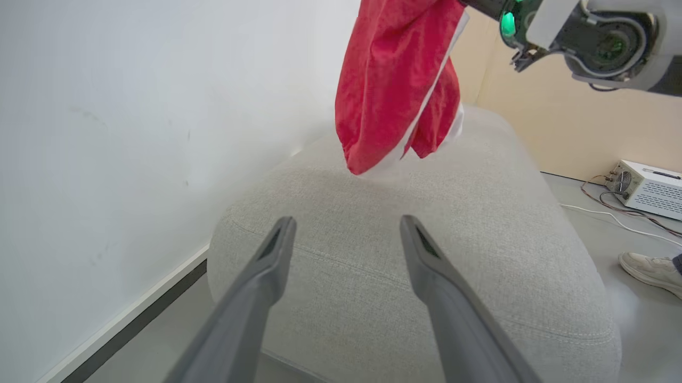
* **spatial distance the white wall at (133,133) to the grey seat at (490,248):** 0.58 meters
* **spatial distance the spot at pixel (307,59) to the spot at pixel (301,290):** 0.79 meters
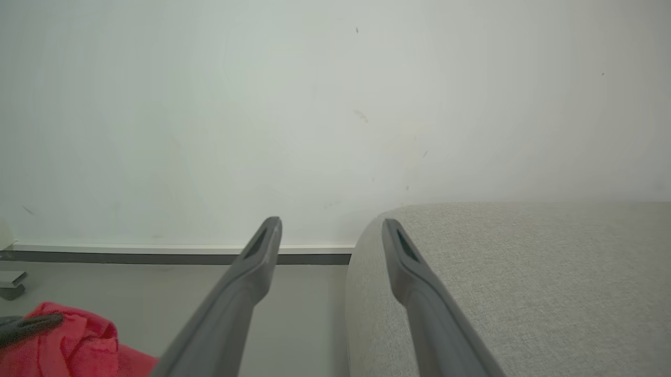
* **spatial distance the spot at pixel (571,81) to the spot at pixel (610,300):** 0.55 meters
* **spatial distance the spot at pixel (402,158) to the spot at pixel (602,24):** 0.48 meters
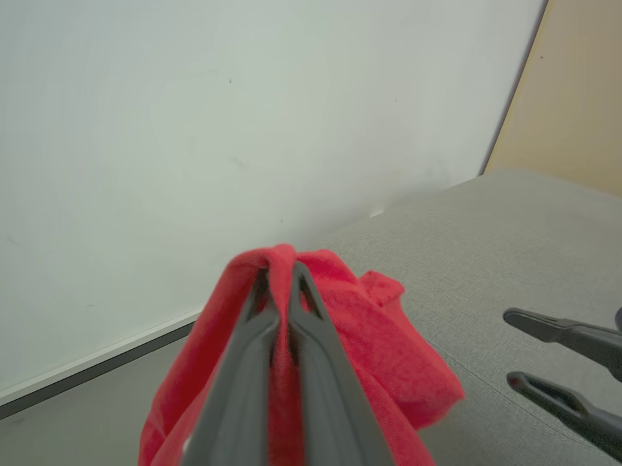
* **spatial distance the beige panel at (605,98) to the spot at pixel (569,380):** 1.25 meters
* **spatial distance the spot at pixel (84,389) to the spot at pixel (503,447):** 0.78 meters
